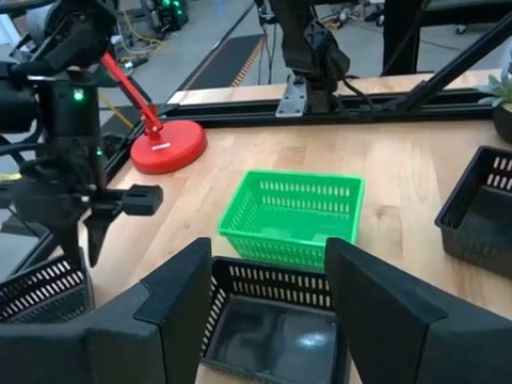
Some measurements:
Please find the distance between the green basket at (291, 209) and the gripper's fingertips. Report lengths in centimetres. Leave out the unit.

38.8

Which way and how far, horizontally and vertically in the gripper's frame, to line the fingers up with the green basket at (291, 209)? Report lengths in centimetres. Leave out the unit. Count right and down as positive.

[6.7, 13.2]

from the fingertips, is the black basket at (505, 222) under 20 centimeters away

no

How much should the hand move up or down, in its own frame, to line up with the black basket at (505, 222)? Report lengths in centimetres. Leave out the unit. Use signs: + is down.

11.2

